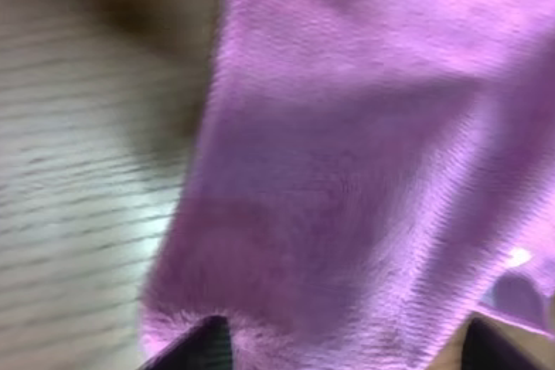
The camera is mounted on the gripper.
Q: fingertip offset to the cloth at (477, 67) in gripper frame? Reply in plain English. Reaching the cloth at (477, 67) means the fingers travel 5.3cm right, 3.2cm up and 10.8cm forward.
